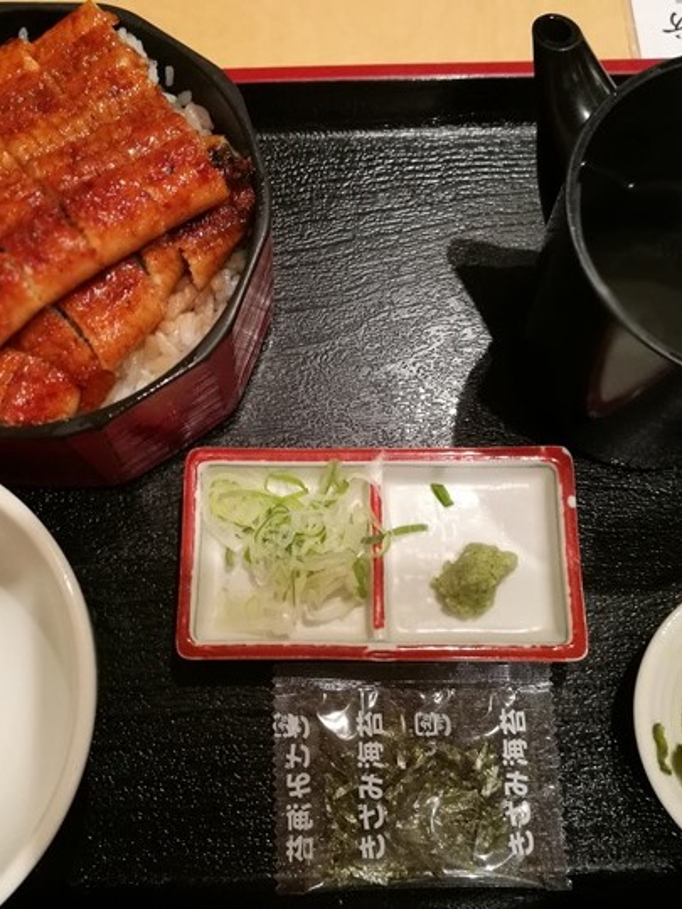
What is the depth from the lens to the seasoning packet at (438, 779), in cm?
30.3
